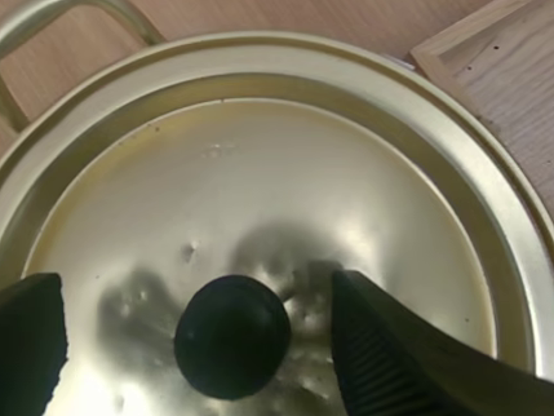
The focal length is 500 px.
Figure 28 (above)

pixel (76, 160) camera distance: 15 cm
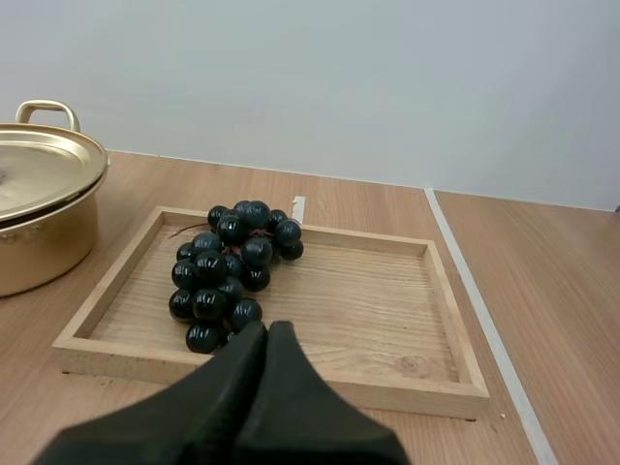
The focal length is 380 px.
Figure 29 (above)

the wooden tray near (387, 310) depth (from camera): 30 cm
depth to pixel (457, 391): 22 cm
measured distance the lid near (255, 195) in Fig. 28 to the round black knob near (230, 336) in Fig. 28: 5 cm
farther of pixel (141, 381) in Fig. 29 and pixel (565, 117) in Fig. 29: pixel (565, 117) in Fig. 29
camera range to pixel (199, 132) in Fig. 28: 15 cm
